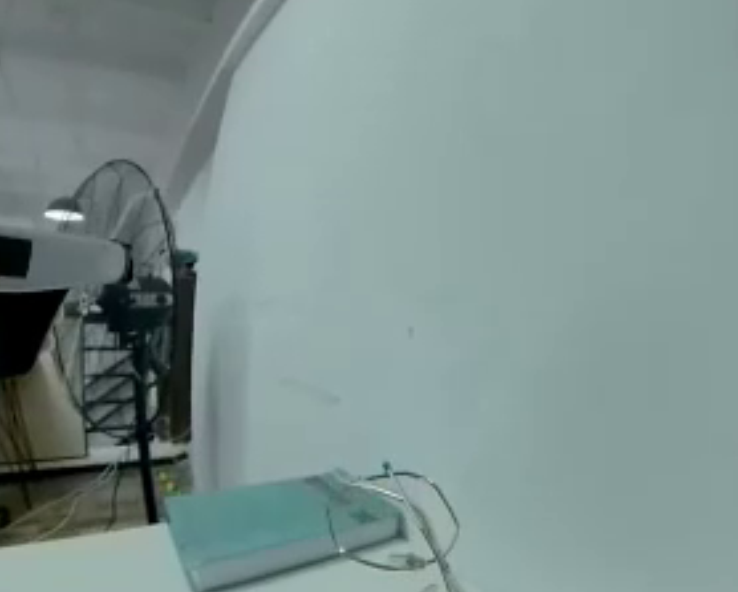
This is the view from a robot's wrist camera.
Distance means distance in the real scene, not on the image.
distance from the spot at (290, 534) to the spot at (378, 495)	141mm
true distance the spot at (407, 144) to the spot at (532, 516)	462mm
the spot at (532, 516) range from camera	283mm
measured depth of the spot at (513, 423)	320mm
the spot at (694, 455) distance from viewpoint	187mm
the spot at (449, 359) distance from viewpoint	402mm
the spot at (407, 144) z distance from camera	530mm
